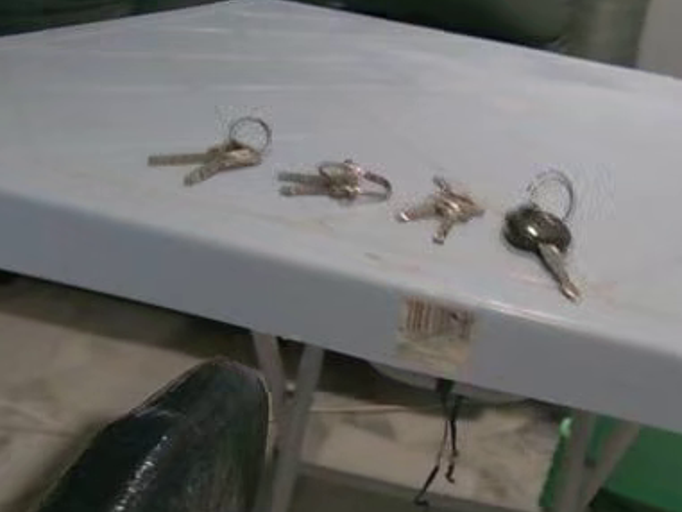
<question>How wide is the barcode sticker, for grasping purposes? Roughly is fine. Reply in plain English.</question>
<answer>Approximately 3 cm.</answer>
<question>Along the viewing direction, how far away is the barcode sticker? Roughly is fine. Reply in plain English.</question>
<answer>Depth: 31 cm.</answer>
<question>What depth does the camera see the key located at (534, 230) at? Roughly is fine. Reply in plain English.</question>
<answer>Roughly 36 cm.</answer>
